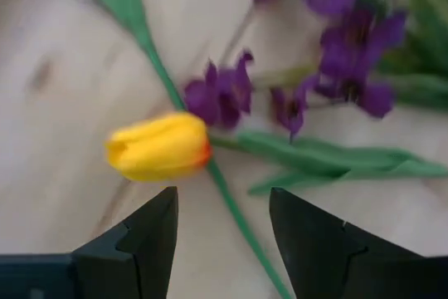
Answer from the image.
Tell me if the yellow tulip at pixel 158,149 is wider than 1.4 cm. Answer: Yes
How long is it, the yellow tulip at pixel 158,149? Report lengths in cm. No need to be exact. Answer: 4 cm.
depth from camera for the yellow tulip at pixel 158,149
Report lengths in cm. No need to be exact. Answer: It's 11 cm away.
